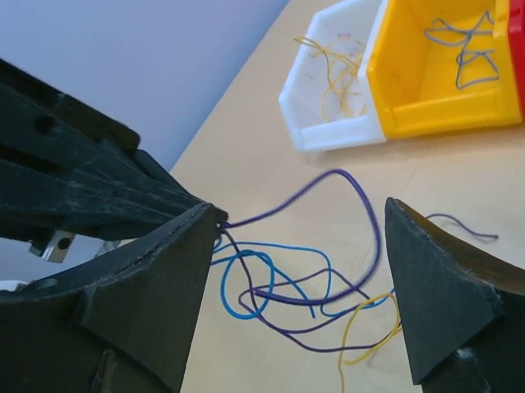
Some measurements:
Tapping the yellow bin @ 417,93 on its right edge sends it which way, toward the centre or away from the centre of the image?
A: toward the centre
B: away from the centre
A
The white bin @ 356,18 lands on which side, right or left, if the image is flipped side-to-side?
A: right
B: left
B
To drag the yellow bin @ 417,93 toward the centre of the photo, which way should it be pulled, left or right?
A: left
B: right
A
